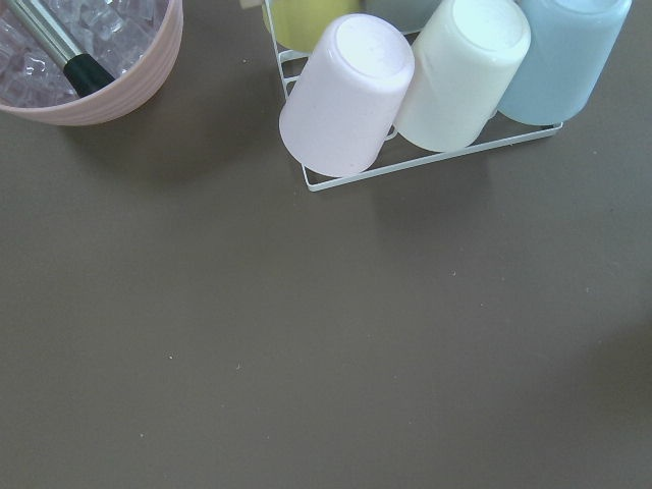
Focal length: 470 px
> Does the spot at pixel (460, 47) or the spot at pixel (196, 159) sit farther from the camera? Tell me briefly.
The spot at pixel (196, 159) is further away.
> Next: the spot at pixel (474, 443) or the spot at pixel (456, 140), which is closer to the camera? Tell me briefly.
Pretty sure it's the spot at pixel (456, 140).
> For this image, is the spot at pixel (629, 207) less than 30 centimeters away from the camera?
no
